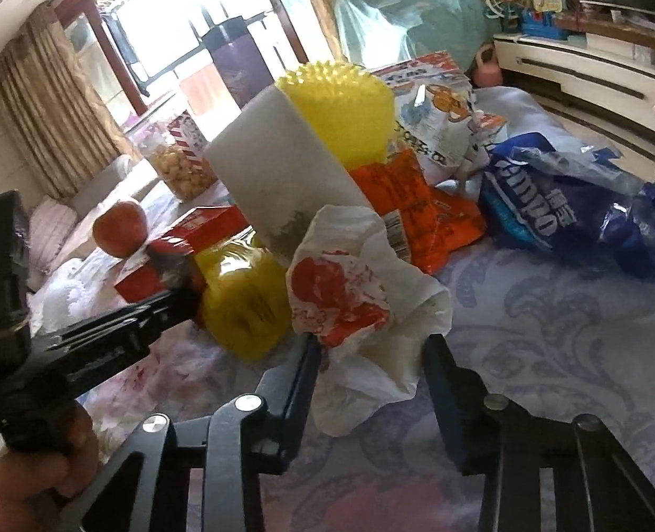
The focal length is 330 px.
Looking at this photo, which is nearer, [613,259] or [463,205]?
[613,259]

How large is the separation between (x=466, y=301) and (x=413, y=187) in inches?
2.38

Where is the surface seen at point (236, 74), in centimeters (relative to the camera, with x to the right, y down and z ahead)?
(-11.8, -23.2, 33.9)

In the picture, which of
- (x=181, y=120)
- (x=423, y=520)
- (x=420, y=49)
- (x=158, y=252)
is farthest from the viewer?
(x=420, y=49)

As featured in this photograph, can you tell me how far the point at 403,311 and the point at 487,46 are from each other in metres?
1.765

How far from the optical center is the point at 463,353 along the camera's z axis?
0.399 feet

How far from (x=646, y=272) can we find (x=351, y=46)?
88.42 inches

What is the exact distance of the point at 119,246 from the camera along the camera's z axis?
41.0 centimetres

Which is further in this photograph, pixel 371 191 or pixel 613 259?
pixel 371 191

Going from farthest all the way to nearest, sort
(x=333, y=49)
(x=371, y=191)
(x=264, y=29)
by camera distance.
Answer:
(x=264, y=29) > (x=333, y=49) > (x=371, y=191)

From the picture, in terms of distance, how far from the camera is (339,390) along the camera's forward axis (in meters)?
0.118

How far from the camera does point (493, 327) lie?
12.3 cm

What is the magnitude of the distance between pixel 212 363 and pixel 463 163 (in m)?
0.200

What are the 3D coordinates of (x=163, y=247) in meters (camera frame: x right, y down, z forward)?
(-0.101, -0.011, 0.182)

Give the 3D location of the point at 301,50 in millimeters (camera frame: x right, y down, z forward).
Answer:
(-244, -1588, 2038)

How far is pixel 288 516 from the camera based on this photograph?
0.341ft

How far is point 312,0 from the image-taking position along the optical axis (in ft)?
5.521

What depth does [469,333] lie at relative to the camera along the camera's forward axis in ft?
0.414

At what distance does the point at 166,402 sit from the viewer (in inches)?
7.69

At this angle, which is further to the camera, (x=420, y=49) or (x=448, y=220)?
(x=420, y=49)

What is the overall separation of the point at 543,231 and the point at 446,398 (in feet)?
0.279

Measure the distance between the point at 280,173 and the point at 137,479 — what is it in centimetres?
13.4

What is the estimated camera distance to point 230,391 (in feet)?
0.581
